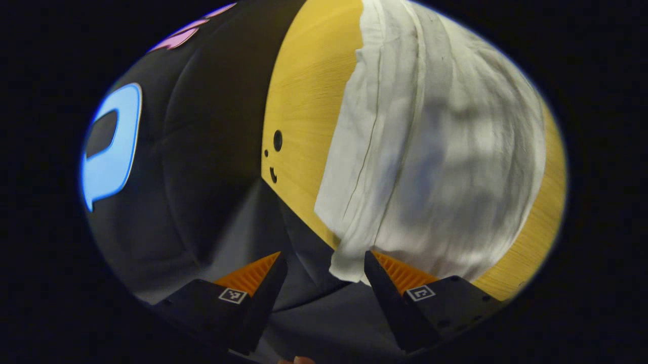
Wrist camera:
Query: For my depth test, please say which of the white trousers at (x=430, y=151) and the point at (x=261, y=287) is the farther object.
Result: That's the white trousers at (x=430, y=151).
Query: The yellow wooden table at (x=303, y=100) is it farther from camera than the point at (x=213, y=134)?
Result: no
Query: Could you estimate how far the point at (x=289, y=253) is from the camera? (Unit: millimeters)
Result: Roughly 484 millimeters.
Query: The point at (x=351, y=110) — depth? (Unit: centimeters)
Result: It's about 17.0 centimeters away.
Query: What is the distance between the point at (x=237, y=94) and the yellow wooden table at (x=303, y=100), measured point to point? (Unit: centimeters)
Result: Around 20.9 centimeters.
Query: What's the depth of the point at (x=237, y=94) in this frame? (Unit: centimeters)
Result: It's about 31.1 centimeters away.
